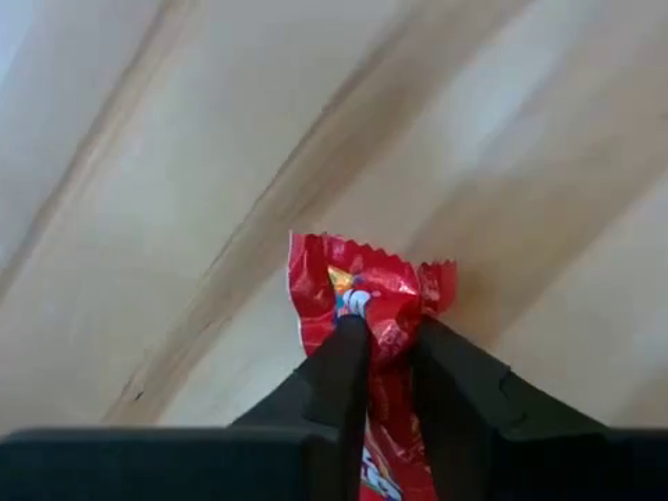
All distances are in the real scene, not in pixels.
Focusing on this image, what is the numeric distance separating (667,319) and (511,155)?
73 mm

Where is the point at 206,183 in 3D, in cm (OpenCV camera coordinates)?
(-4.1, -2.2, 14.7)

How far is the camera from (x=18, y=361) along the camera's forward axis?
0.173 metres

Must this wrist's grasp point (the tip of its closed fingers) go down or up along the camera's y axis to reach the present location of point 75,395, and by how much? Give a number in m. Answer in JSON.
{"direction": "down", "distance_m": 0.036}

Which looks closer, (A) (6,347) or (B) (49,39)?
(B) (49,39)

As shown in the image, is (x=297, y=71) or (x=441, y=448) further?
(x=297, y=71)

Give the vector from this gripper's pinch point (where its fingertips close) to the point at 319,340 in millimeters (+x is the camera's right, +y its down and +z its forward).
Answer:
(-17, 3, 6)

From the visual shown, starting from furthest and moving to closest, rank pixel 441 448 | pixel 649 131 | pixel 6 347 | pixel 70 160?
pixel 6 347, pixel 70 160, pixel 649 131, pixel 441 448

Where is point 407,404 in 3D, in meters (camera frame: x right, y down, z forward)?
(0.016, 0.034, 0.097)

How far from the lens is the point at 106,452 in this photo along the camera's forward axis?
1.41 inches

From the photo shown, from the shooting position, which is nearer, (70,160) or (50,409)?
(70,160)

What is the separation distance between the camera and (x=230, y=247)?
5.97 inches

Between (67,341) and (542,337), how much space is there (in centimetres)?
16.8

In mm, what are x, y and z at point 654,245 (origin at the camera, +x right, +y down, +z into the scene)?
(98, -1, 134)

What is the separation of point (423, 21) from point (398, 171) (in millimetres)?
43

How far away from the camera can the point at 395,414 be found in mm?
97

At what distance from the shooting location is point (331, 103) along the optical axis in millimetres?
137

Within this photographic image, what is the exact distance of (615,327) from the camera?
0.463 feet

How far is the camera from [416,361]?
0.304 feet

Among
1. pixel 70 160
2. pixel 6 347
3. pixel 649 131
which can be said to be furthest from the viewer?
pixel 6 347

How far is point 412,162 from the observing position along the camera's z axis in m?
0.138

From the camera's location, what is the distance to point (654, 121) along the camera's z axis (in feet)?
0.414

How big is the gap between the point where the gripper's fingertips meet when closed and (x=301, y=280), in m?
0.025

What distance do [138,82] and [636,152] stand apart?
0.152 meters

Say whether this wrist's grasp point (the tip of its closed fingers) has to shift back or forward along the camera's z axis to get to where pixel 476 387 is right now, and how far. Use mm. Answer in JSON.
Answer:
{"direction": "back", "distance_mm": 41}

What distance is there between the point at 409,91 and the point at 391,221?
0.040 metres

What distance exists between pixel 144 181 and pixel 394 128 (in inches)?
3.27
